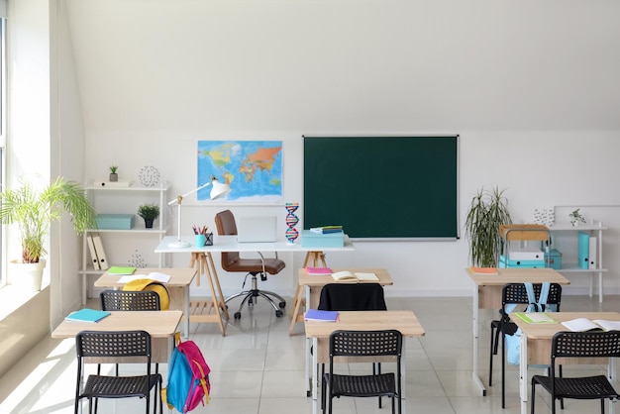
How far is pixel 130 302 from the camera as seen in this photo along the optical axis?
4730 millimetres

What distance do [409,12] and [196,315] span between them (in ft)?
12.3

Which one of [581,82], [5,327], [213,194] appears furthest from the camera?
[581,82]

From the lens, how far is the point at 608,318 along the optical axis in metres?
4.39

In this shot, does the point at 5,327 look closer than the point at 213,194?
Yes

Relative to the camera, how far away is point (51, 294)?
6.50m

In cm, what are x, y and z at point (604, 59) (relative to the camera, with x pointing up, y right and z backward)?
(162, 325, -740)

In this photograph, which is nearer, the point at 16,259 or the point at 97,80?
the point at 16,259

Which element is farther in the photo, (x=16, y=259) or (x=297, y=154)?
(x=297, y=154)

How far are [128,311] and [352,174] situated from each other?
4.04 m

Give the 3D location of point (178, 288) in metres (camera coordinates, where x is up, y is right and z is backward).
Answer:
(-0.68, -1.10, -5.61)

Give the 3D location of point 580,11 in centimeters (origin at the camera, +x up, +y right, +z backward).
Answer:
(202, 279, -691)

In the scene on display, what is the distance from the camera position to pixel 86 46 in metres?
7.13

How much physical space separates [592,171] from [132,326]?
6.22 m

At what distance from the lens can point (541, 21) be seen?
22.9 ft

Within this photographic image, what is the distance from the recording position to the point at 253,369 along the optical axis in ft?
18.3

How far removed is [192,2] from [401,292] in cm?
409

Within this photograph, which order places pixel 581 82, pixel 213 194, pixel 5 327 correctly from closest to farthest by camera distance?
pixel 5 327
pixel 213 194
pixel 581 82

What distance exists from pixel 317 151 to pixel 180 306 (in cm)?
300

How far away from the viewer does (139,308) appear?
4742mm

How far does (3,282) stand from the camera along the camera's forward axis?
633cm

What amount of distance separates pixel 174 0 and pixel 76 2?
1.04 meters

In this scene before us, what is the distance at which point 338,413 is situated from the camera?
4719mm
